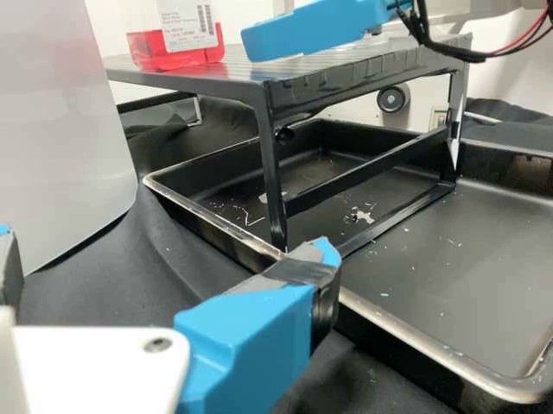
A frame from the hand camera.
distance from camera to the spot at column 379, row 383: 21 cm
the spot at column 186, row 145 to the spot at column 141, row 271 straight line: 36 cm
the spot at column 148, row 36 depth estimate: 33 cm
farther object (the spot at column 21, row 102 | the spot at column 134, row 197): the spot at column 134, row 197
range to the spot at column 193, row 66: 35 cm
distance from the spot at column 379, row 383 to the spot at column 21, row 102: 33 cm
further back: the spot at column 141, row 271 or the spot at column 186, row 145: the spot at column 186, row 145
